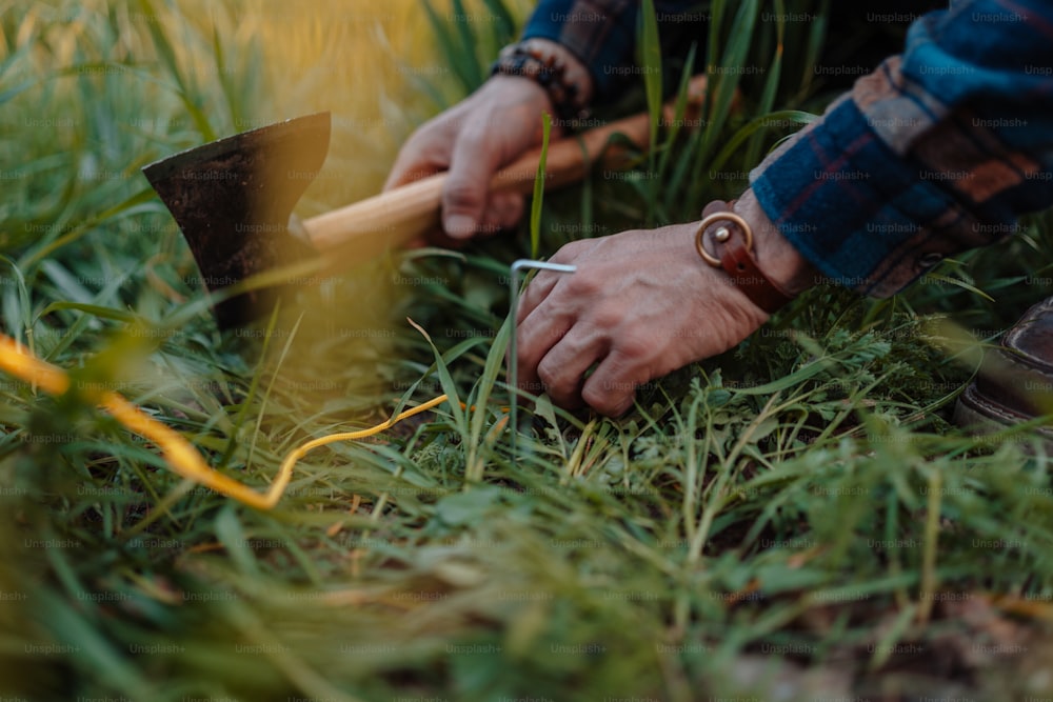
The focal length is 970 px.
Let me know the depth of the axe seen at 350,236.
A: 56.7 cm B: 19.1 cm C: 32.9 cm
A
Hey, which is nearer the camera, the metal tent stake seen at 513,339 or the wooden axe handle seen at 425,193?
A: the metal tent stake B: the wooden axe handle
A
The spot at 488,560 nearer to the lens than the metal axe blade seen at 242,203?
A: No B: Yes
B
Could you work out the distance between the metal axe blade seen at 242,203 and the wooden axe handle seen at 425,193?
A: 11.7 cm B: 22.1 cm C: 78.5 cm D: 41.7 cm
A
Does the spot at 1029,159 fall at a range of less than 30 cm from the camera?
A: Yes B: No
B
